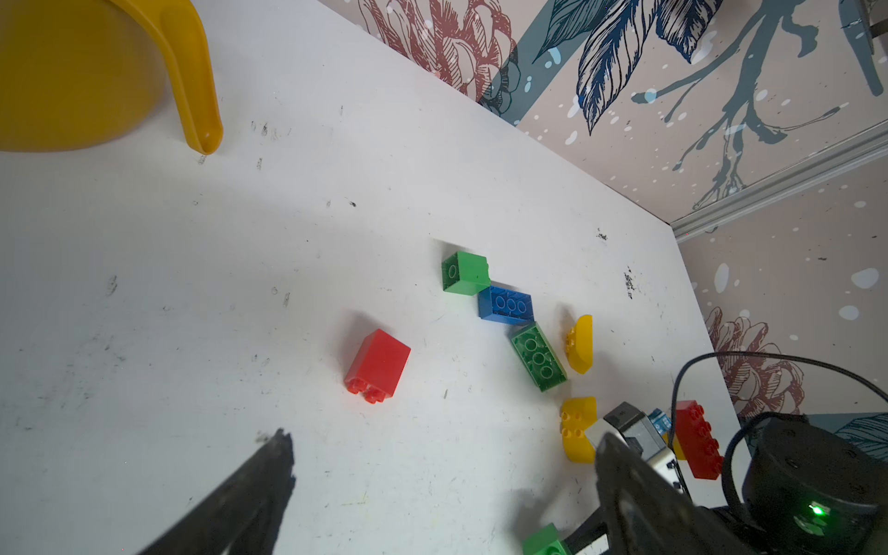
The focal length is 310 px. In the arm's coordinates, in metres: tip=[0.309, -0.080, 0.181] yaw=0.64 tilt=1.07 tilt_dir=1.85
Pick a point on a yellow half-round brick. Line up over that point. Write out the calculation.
Yellow half-round brick: pixel (578, 344)
Going straight down, the gripper lands at: (312, 450)
Gap right in the picture ~ 0.280 m
Gap up in the picture ~ 0.105 m
Picture right, in the arm's axes = (cos(yaw), sin(yaw)) = (cos(0.64), sin(0.64)) = (0.802, 0.597)
Picture up, in the arm's axes = (-sin(yaw), cos(yaw)) = (-0.597, 0.802)
Move = gap right * picture right + gap up * picture up = 0.280 * (0.802, 0.597) + 0.105 * (-0.597, 0.802) = (0.162, 0.251) m
New position = tip + move = (0.309, -0.080) + (0.162, 0.251) = (0.471, 0.171) m
Length of the move = sqrt(0.162**2 + 0.251**2) = 0.299 m
Lined up before the move (within 0.02 m)? 0.299 >= 0.02, so no
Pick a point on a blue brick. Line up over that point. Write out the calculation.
Blue brick: pixel (505, 304)
Going straight down, the gripper lands at: (312, 450)
Gap right in the picture ~ 0.174 m
Gap up in the picture ~ 0.133 m
Picture right, in the arm's axes = (cos(yaw), sin(yaw)) = (cos(0.64), sin(0.64)) = (0.802, 0.597)
Picture up, in the arm's axes = (-sin(yaw), cos(yaw)) = (-0.597, 0.802)
Move = gap right * picture right + gap up * picture up = 0.174 * (0.802, 0.597) + 0.133 * (-0.597, 0.802) = (0.060, 0.211) m
New position = tip + move = (0.309, -0.080) + (0.060, 0.211) = (0.369, 0.131) m
Length of the move = sqrt(0.060**2 + 0.211**2) = 0.219 m
Lined up before the move (within 0.02 m)? 0.219 >= 0.02, so no
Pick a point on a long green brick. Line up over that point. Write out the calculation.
Long green brick: pixel (539, 357)
Going straight down, the gripper lands at: (312, 450)
Gap right in the picture ~ 0.219 m
Gap up in the picture ~ 0.084 m
Picture right, in the arm's axes = (cos(yaw), sin(yaw)) = (cos(0.64), sin(0.64)) = (0.802, 0.597)
Picture up, in the arm's axes = (-sin(yaw), cos(yaw)) = (-0.597, 0.802)
Move = gap right * picture right + gap up * picture up = 0.219 * (0.802, 0.597) + 0.084 * (-0.597, 0.802) = (0.125, 0.198) m
New position = tip + move = (0.309, -0.080) + (0.125, 0.198) = (0.434, 0.118) m
Length of the move = sqrt(0.125**2 + 0.198**2) = 0.234 m
Lined up before the move (within 0.02 m)? 0.234 >= 0.02, so no
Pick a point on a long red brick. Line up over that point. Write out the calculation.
Long red brick: pixel (699, 440)
Going straight down, the gripper lands at: (312, 450)
Gap right in the picture ~ 0.359 m
Gap up in the picture ~ 0.008 m
Picture right, in the arm's axes = (cos(yaw), sin(yaw)) = (cos(0.64), sin(0.64)) = (0.802, 0.597)
Picture up, in the arm's axes = (-sin(yaw), cos(yaw)) = (-0.597, 0.802)
Move = gap right * picture right + gap up * picture up = 0.359 * (0.802, 0.597) + 0.008 * (-0.597, 0.802) = (0.283, 0.221) m
New position = tip + move = (0.309, -0.080) + (0.283, 0.221) = (0.592, 0.141) m
Length of the move = sqrt(0.283**2 + 0.221**2) = 0.359 m
Lined up before the move (within 0.02 m)? 0.359 >= 0.02, so no
